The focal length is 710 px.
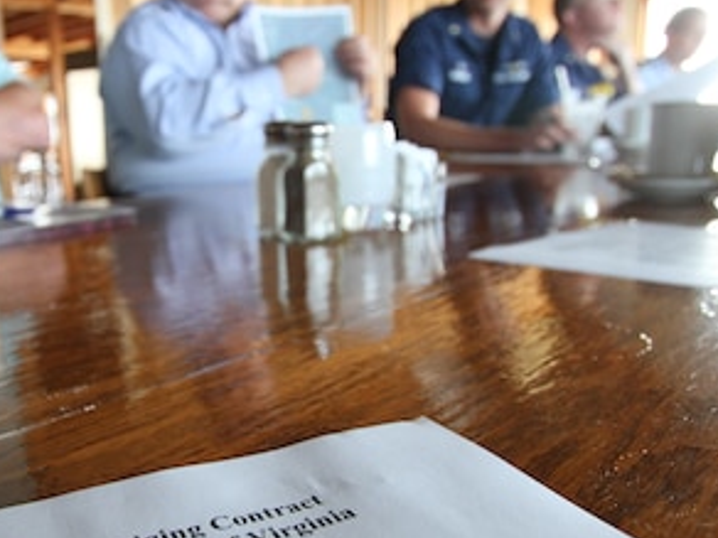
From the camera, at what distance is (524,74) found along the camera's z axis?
2188 millimetres

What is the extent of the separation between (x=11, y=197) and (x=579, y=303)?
2231 millimetres

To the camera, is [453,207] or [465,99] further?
[465,99]

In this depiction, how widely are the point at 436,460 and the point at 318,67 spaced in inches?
56.7

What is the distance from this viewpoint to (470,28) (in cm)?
218

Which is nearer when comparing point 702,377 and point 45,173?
point 702,377

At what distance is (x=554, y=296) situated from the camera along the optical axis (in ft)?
1.44

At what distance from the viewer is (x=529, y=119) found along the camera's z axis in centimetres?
217

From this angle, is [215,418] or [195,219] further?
[195,219]

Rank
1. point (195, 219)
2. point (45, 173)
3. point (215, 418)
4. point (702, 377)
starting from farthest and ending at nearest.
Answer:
point (45, 173) → point (195, 219) → point (702, 377) → point (215, 418)

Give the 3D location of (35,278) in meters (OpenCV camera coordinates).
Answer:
(-0.24, 0.01, 0.49)

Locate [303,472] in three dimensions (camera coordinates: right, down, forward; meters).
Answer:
(-0.02, 0.06, 0.21)

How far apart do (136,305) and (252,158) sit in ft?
3.59

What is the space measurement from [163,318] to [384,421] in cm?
18

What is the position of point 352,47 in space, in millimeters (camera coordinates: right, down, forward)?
(-24, -535, 1767)

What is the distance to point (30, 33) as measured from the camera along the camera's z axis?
22.9 feet

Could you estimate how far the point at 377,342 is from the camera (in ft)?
1.13

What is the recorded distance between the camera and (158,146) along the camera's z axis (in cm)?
146

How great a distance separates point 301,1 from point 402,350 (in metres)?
3.70

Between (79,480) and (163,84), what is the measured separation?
1332 mm

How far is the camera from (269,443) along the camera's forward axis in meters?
0.23

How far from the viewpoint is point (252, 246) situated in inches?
23.5

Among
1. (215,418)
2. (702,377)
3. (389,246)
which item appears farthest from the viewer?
(389,246)
